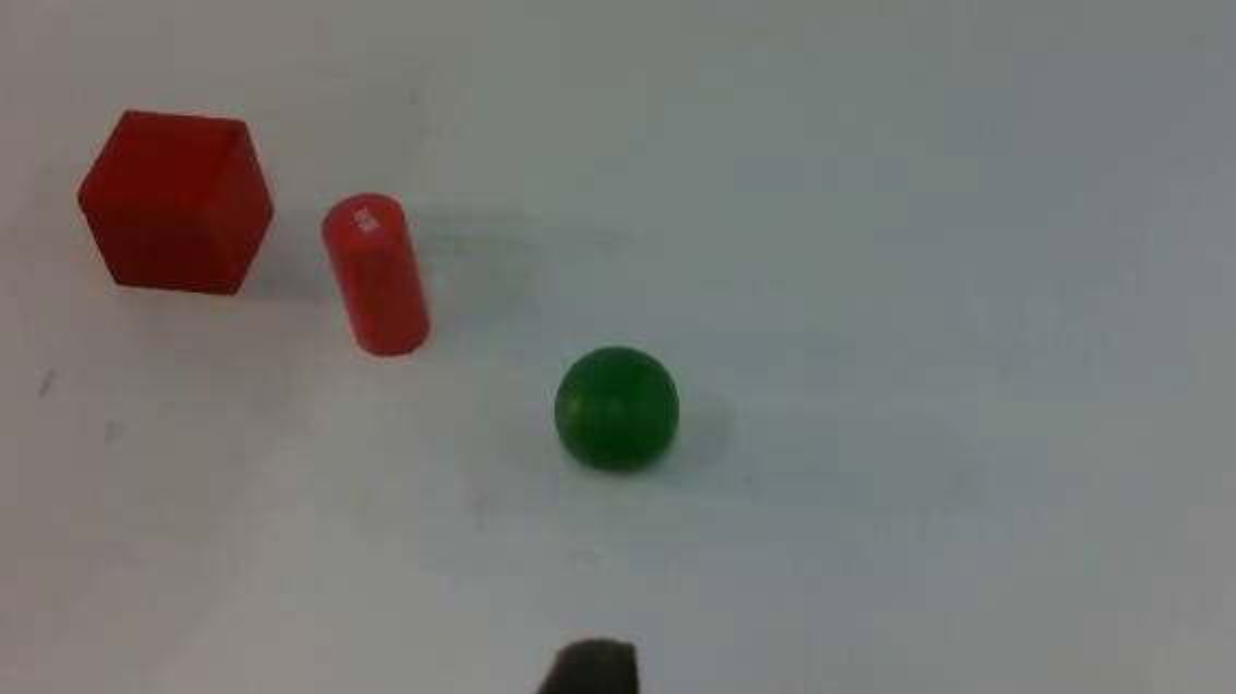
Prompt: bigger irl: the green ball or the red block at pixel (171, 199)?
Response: the red block

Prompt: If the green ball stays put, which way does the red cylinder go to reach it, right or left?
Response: right

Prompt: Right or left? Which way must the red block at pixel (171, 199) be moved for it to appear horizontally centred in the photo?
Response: right

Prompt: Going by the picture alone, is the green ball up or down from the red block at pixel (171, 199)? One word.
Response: down

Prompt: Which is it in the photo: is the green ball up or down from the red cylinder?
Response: down

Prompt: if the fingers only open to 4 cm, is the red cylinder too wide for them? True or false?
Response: false

